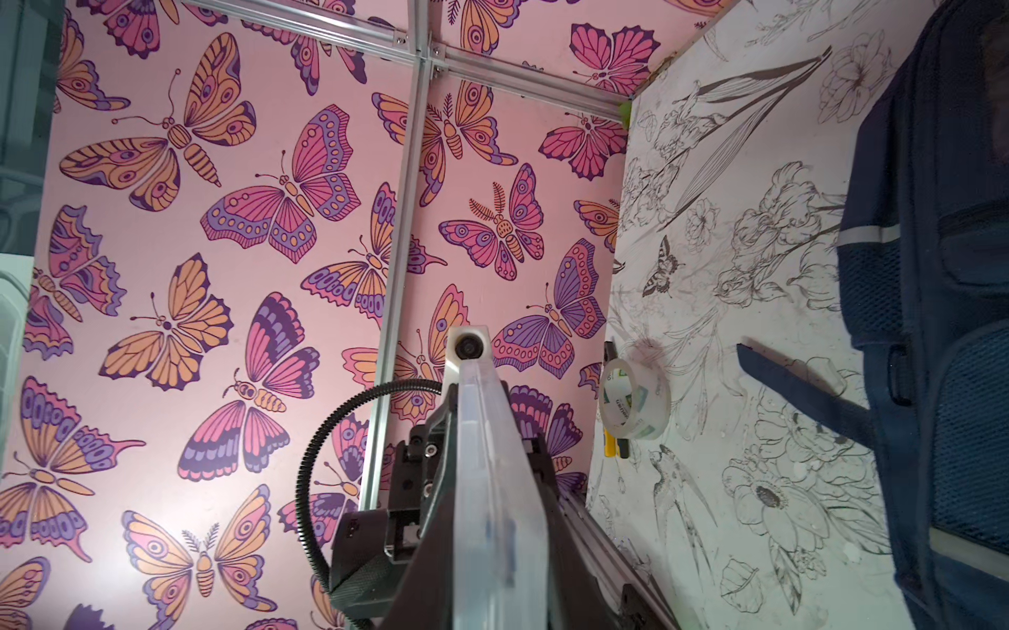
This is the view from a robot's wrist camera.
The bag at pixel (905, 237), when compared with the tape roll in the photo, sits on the right.
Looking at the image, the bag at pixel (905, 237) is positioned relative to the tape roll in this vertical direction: up.
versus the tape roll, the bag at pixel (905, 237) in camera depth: closer
